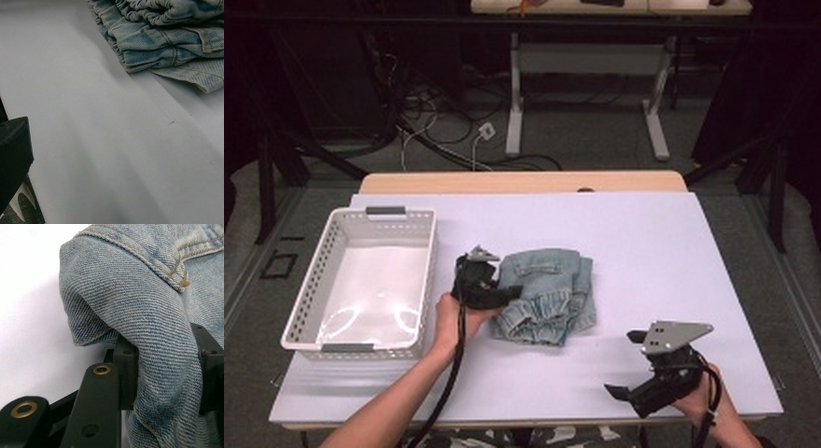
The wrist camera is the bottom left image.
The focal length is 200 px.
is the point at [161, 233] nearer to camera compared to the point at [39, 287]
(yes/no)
Yes
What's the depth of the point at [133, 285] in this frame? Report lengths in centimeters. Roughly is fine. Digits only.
8
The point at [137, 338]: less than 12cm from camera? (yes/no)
Yes
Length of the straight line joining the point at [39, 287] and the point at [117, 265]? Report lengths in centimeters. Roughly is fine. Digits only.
8
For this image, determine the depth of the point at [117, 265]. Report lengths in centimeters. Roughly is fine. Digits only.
9
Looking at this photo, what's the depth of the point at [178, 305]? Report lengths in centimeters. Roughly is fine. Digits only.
9
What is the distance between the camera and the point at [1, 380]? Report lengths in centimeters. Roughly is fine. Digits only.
12
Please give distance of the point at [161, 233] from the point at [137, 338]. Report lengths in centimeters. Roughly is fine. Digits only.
6
